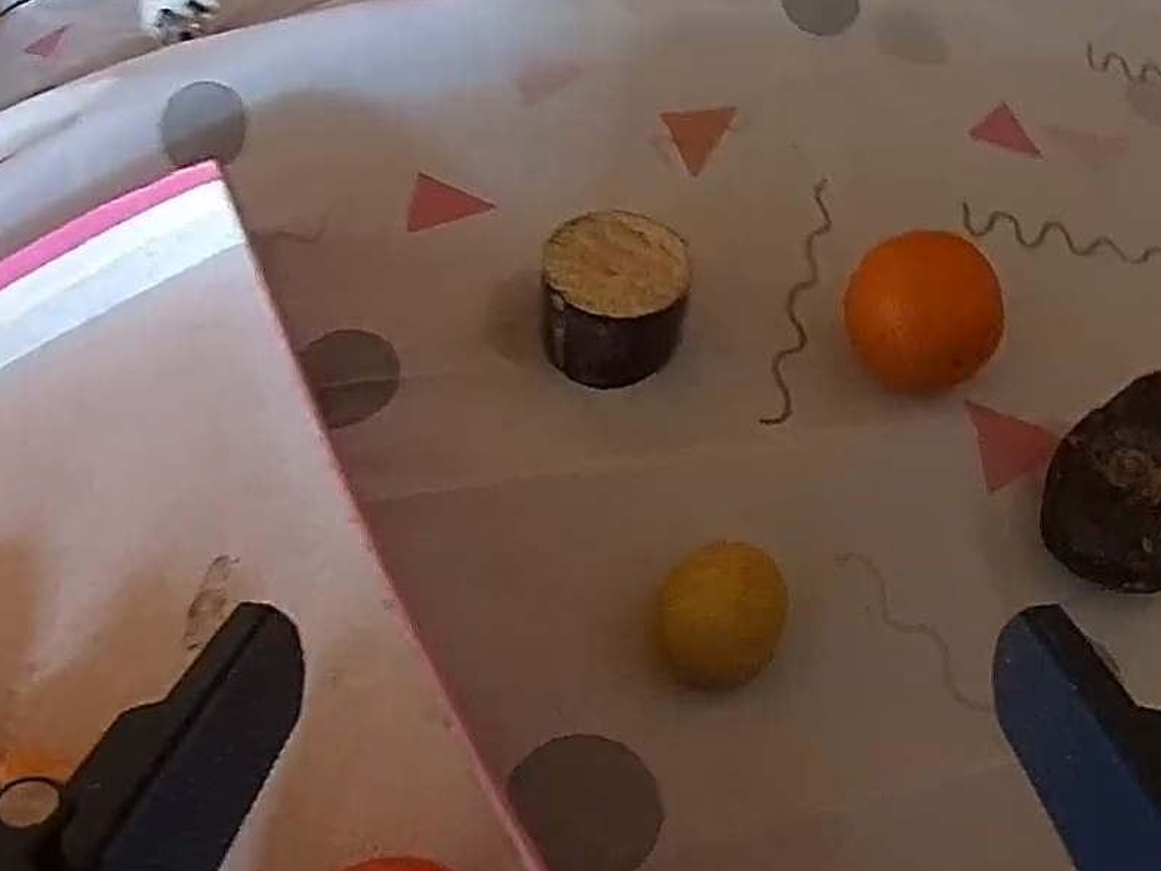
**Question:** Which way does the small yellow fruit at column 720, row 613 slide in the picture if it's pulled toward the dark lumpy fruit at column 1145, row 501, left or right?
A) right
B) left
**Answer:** A

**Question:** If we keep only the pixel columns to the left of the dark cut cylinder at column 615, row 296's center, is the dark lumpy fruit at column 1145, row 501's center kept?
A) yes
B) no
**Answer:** B

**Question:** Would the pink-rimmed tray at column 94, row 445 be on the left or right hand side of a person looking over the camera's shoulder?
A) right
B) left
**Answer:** B

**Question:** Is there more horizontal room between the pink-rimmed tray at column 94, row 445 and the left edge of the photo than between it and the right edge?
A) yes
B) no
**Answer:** B

